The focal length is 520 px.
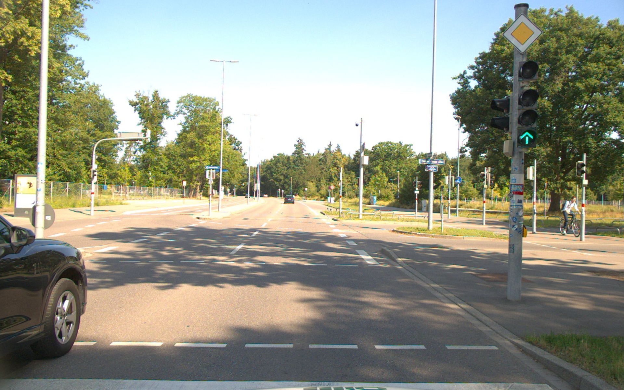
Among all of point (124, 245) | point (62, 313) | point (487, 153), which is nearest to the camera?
point (62, 313)

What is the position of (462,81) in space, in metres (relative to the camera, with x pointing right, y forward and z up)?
(15.71, 56.58, 11.32)

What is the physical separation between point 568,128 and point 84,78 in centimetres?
4717

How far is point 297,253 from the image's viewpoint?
552 inches

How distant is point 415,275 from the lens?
33.8ft

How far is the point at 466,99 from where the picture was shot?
53935 mm

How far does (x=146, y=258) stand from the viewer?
40.7ft

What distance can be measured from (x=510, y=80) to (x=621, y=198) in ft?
132

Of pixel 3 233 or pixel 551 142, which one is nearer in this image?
pixel 3 233

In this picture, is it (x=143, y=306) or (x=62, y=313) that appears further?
(x=143, y=306)

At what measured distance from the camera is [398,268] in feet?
36.6

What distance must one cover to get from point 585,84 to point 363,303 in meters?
45.1

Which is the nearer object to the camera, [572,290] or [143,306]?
[143,306]

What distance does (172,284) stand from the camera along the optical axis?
348 inches

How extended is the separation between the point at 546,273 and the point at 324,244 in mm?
7649

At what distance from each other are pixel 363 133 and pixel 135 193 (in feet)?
181

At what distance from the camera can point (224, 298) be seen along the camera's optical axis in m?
7.69

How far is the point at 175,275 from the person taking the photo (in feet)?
32.4

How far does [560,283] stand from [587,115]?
163 feet

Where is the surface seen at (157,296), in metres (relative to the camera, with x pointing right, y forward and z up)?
(-2.39, 7.83, -1.48)

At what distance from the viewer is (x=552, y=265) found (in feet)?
39.3

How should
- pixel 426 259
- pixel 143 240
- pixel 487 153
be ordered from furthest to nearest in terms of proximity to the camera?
pixel 487 153 > pixel 143 240 > pixel 426 259

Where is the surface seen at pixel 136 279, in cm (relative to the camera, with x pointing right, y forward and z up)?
(-322, 933, -150)
